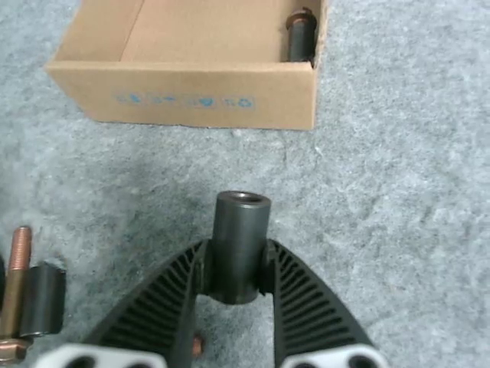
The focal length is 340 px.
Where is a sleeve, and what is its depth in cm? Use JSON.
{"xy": [241, 231], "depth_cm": 11.6}
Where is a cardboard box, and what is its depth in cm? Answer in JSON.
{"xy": [191, 100], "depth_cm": 19.7}
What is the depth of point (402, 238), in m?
0.171
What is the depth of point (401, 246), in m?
0.170
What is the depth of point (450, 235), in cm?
16.9
